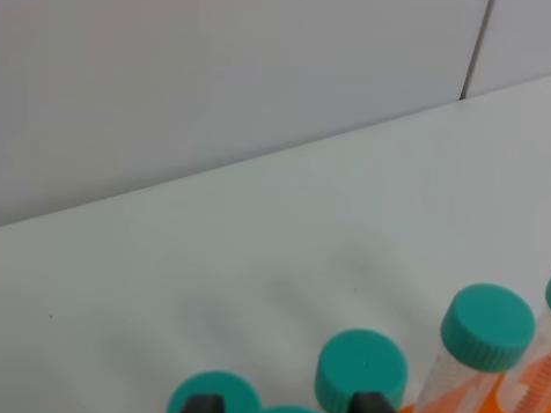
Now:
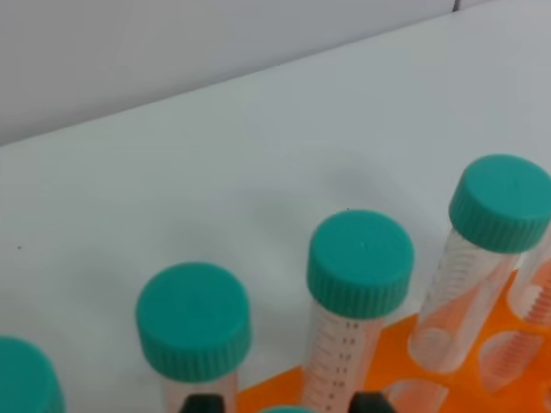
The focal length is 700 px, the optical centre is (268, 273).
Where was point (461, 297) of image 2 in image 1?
[450, 401]
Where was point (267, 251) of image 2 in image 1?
[281, 326]
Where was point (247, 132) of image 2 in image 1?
[268, 209]
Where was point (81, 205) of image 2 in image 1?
[113, 273]
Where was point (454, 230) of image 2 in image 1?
[444, 347]
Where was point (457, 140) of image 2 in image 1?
[463, 227]
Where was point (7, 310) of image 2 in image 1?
[41, 371]
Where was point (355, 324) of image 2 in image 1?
out of view
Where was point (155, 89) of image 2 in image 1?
[186, 165]
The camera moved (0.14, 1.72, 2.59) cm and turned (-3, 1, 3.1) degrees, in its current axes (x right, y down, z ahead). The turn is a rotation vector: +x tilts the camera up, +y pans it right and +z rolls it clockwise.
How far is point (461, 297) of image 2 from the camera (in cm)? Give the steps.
Match in image 1: (450, 401)
Lens distortion: small
Without the rotation = (450, 401) rotated by (3, -1, -3.1) degrees = (441, 353)
Disparity in y = 353 - 297 = 56 px
Pixels from centre = 353 - 273 = 80 px
Depth = (focal length · move down - pixels from centre · move ahead) / disparity = (700 · 1.72 - 80 · 2.59) / 56 = (1204 - 207.2) / 56 = 996.8 / 56 = 17.8 cm
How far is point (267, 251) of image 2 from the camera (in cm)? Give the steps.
Match in image 1: (281, 326)
Lens distortion: small
Without the rotation = (281, 326) rotated by (3, -1, -3.1) degrees = (271, 289)
Disparity in y = 289 - 251 = 38 px
Pixels from centre = 289 - 273 = 16 px
Depth = (focal length · move down - pixels from centre · move ahead) / disparity = (700 · 1.72 - 16 · 2.59) / 38 = (1204 - 41.44) / 38 = 1162.56 / 38 = 30.6 cm
